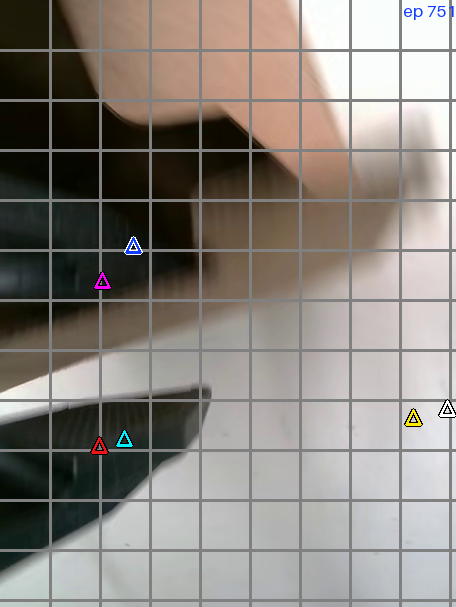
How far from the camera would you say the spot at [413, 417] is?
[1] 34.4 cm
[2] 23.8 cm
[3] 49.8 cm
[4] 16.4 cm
[4]
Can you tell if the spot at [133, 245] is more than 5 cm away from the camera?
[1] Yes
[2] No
[1]
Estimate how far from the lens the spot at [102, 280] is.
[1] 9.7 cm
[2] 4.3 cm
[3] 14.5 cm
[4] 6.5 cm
[4]
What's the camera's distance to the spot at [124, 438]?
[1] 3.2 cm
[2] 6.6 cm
[2]
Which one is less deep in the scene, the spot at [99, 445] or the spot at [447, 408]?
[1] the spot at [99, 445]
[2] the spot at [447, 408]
[1]
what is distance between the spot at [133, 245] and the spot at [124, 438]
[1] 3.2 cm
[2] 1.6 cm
[1]
